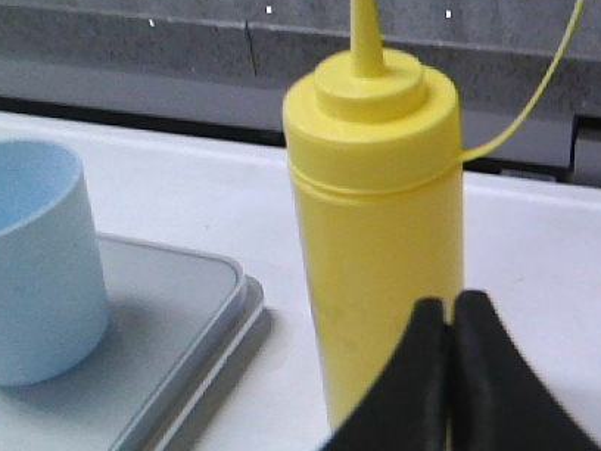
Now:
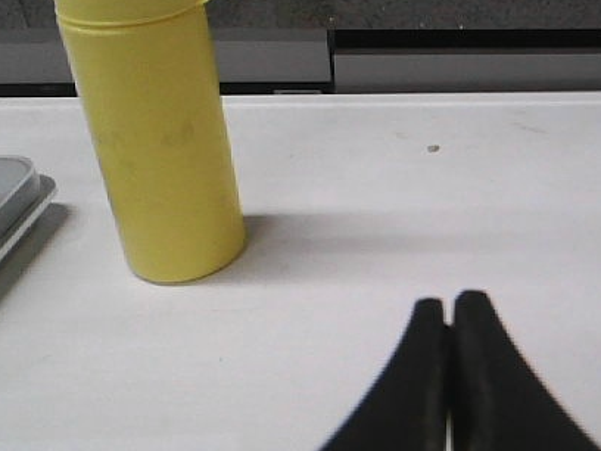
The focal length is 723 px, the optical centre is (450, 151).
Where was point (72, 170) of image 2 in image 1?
[282, 258]
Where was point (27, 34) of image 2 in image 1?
[253, 81]
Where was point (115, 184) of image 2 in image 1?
[328, 375]
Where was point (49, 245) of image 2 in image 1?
[248, 374]
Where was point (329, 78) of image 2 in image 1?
[567, 164]
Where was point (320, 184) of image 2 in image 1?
[555, 333]
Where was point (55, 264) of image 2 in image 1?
[251, 408]
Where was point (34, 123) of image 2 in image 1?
[250, 181]
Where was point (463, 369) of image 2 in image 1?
on the gripper
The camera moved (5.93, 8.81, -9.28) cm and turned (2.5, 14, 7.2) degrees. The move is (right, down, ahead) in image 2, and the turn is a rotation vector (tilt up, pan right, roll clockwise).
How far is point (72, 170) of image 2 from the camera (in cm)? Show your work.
Same point in image 1: (282, 258)
Lens distortion: small
Without the rotation = (282, 258) rotated by (-2.5, -14, -7.2) degrees = (97, 336)
Disparity in y = 336 − 170 = 166 px
Pixels from centre = 336 − 151 = 185 px
Depth = (focal length × move down − pixels from centre × move ahead) / disparity = (723 × 8.81 − 185 × (-9.28)) / 166 = (6369.63 − (-1716.8)) / 166 = 8086.43 / 166 = 48.7 cm
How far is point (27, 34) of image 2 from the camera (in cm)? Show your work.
Same point in image 1: (253, 81)
Lens distortion: small
Without the rotation = (253, 81) rotated by (-2.5, -14, -7.2) degrees = (40, 147)
Disparity in y = 147 − 34 = 113 px
Pixels from centre = 147 − 151 = -4 px
Depth = (focal length × move down − pixels from centre × move ahead) / disparity = (723 × 8.81 − (-4) × (-9.28)) / 113 = (6369.63 − 37.12) / 113 = 6332.51 / 113 = 56.0 cm
